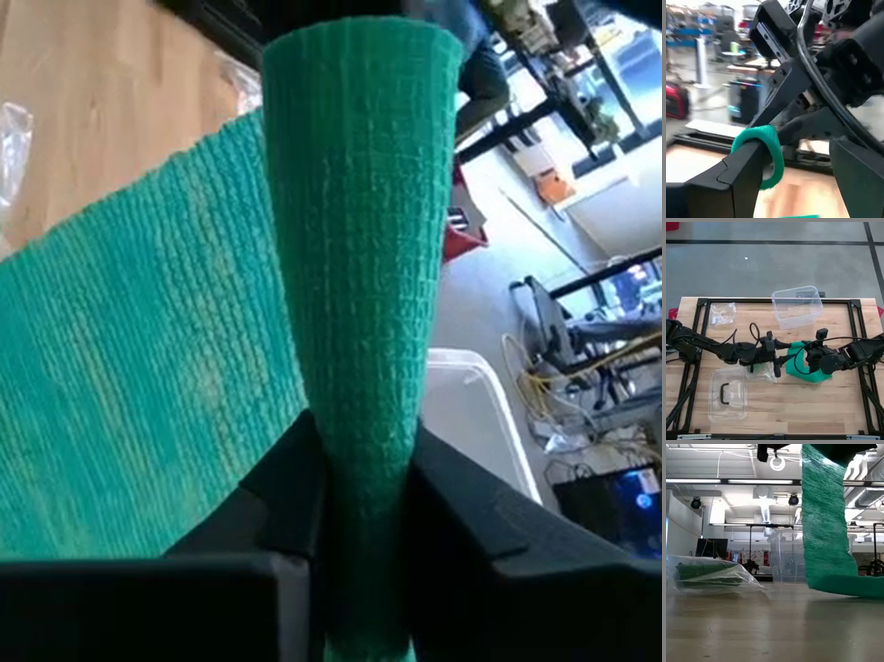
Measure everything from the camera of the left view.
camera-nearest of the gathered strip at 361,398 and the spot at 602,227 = gathered strip at 361,398
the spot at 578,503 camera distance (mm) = 3167
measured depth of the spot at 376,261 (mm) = 84
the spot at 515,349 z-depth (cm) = 348.9
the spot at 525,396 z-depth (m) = 3.365
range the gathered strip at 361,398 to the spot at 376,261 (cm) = 1.9
